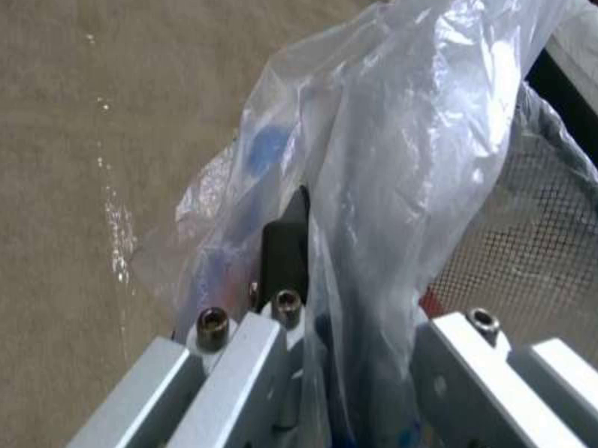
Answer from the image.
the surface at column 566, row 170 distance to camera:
0.180 m
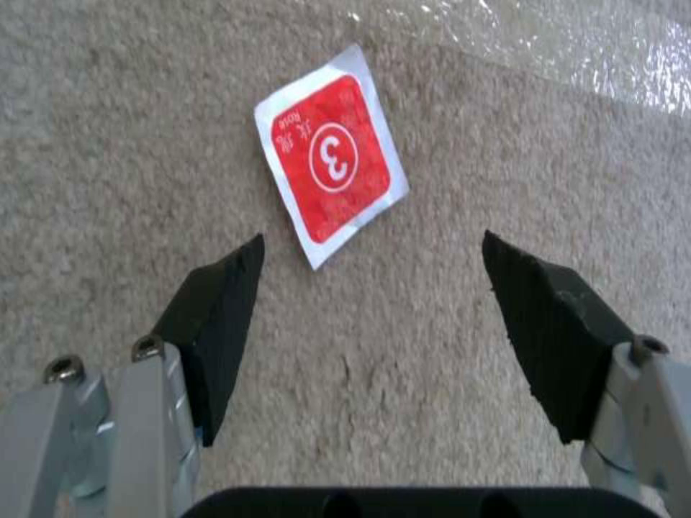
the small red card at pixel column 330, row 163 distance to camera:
0.155 m
